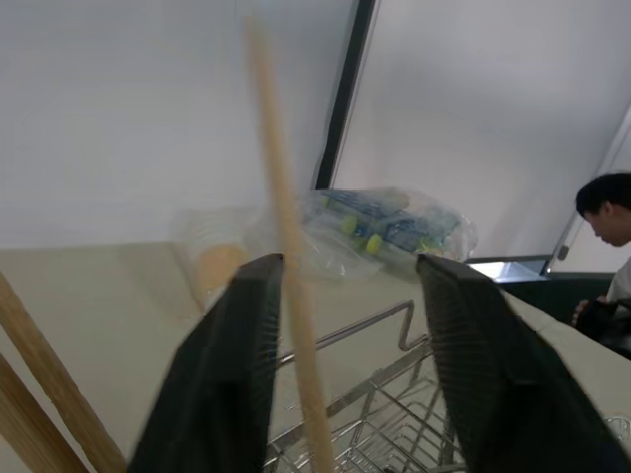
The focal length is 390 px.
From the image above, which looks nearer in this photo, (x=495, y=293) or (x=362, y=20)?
(x=495, y=293)

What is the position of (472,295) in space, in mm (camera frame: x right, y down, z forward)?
(30, 11, 75)

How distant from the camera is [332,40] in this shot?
83.2cm

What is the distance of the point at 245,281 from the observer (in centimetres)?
7.8

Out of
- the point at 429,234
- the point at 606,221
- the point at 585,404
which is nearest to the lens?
the point at 585,404

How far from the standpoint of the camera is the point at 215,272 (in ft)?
1.452

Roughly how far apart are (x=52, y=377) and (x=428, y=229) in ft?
2.009

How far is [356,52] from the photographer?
85.6 cm

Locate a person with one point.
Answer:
(615, 225)

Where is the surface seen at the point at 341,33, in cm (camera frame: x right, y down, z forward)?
(5.5, -43.8, 83.8)

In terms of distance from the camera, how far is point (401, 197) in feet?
2.555

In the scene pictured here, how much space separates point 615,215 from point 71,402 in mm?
1204

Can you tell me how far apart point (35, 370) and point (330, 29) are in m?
0.861

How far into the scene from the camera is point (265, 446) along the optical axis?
0.076 meters

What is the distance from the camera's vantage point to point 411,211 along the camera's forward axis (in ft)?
2.406

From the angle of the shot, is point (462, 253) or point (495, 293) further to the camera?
point (462, 253)

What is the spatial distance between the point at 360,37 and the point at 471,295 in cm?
88.8

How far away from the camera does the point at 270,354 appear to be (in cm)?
7.5
